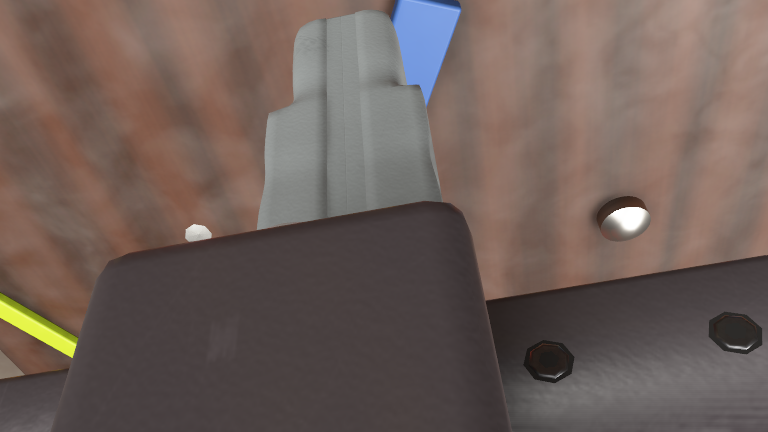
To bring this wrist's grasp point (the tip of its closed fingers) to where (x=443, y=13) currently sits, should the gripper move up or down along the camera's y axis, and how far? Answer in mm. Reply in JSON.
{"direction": "up", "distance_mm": 67}

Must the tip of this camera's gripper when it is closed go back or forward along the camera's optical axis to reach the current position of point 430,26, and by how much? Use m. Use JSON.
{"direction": "forward", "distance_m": 0.195}

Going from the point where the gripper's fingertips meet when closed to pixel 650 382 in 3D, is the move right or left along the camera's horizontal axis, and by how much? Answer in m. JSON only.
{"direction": "right", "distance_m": 0.031}

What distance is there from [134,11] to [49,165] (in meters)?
0.119

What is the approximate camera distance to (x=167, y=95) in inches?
14.97

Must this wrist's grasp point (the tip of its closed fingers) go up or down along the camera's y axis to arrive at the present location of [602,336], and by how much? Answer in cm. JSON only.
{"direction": "down", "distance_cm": 4.4}

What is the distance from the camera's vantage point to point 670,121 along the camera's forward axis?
16.25 inches

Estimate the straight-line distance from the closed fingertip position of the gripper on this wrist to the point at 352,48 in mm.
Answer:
20

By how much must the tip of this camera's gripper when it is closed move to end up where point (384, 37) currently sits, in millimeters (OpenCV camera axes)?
(6, -2, -20)

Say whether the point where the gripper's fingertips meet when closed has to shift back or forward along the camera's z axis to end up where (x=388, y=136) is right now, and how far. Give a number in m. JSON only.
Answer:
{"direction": "back", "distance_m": 0.042}

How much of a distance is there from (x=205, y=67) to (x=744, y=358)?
0.341m

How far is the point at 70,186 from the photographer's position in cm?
42.1

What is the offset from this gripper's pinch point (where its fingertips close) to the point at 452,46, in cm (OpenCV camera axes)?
(4.2, -5.7, 21.4)

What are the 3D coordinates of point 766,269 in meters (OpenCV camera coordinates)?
(0.039, 0.005, 0.072)

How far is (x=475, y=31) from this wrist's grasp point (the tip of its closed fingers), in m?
0.224

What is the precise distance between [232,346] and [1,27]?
0.360 metres

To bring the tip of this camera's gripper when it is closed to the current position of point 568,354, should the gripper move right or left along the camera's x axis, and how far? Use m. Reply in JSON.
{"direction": "right", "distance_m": 0.024}

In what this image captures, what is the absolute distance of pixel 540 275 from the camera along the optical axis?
50.5 cm

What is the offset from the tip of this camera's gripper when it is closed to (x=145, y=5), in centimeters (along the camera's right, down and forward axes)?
(-10.9, -7.0, 18.8)

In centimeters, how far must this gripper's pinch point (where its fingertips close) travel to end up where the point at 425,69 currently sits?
21.9
